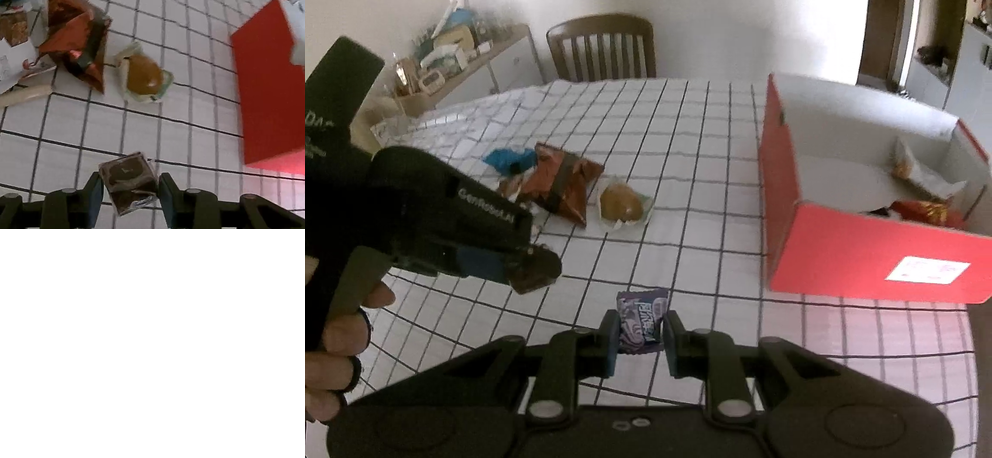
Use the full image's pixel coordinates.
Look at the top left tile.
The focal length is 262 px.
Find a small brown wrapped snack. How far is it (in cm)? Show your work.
Pixel: (128, 181)
Edge pixels: (120, 158), (142, 207)
Size in the image = sqrt((142 - 120)**2 + (207 - 158)**2) = 54 px
Real size ~ 3.0 cm
Distance = focal length * real size / size in the image = 262 * 3.0 / 54 = 14.6 cm
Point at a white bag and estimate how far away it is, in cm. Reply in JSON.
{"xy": [5, 47], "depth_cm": 20.8}
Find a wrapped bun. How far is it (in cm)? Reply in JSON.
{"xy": [144, 78], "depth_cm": 25.7}
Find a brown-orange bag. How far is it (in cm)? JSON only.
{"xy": [74, 40], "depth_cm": 21.4}
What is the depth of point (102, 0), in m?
0.303
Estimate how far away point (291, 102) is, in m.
0.243
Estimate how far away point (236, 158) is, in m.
0.295
